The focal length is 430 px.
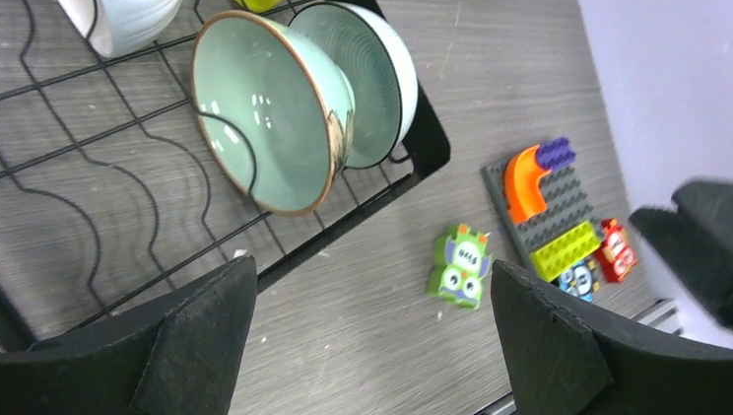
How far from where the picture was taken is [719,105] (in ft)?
1.605

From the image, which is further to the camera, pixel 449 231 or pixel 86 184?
pixel 449 231

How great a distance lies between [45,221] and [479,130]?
37.1cm

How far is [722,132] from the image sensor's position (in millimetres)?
492

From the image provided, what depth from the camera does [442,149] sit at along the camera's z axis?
32.9 cm

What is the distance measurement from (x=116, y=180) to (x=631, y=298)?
57.8 centimetres

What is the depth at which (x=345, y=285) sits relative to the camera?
34.0 centimetres

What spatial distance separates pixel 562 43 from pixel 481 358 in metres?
0.410

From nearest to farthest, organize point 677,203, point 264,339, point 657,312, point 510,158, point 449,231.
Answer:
1. point 677,203
2. point 264,339
3. point 449,231
4. point 510,158
5. point 657,312

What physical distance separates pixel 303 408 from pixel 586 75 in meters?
0.533

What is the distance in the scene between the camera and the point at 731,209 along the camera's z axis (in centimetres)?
15.8

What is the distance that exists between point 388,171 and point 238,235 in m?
0.143

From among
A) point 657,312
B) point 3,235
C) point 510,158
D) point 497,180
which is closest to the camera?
point 3,235

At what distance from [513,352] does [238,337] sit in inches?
3.28

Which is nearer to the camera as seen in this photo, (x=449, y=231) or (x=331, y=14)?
(x=331, y=14)

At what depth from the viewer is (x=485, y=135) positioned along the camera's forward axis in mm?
446

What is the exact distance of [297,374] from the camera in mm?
309

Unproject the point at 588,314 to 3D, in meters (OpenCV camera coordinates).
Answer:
(0.049, 0.024, 0.091)

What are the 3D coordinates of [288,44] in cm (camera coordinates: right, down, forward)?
(-3.8, -7.9, 20.9)

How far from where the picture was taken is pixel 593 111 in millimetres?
556

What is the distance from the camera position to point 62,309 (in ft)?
0.817

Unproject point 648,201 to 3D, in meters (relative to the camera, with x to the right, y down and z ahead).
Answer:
(0.385, -0.008, 0.565)

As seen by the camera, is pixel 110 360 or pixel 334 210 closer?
pixel 110 360
